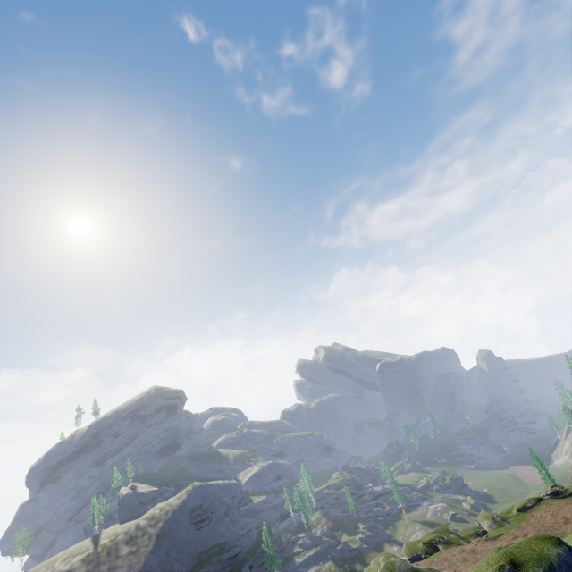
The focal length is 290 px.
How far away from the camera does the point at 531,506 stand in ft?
171

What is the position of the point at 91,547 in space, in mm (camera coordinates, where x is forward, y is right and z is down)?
(77875, -52931, 71183)

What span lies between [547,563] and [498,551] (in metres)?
3.76

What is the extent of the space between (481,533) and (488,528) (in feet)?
7.16

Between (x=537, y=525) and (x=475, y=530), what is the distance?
9.26 m

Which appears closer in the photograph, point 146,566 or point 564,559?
point 564,559

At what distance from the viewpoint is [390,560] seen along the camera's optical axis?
32.1 m

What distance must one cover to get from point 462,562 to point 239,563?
215ft

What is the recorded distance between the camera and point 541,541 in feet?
86.1

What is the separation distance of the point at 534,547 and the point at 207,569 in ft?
279

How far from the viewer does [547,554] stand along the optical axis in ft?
82.4

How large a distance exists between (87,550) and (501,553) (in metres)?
101

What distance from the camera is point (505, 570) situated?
2520cm

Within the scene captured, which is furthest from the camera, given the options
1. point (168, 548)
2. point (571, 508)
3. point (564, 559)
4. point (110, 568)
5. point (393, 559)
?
point (168, 548)

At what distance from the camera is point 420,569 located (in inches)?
1211

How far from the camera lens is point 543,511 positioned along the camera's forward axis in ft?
164

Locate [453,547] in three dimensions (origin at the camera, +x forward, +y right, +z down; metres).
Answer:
(45.41, 26.61, 41.50)

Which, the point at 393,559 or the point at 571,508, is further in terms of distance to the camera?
the point at 571,508

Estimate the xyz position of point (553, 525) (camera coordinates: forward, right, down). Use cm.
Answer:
(4606, 4311, 3851)

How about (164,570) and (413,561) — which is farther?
(164,570)

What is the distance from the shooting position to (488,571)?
84.4 feet

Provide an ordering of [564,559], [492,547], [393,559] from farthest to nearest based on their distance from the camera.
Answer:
[492,547]
[393,559]
[564,559]

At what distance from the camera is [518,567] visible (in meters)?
25.4
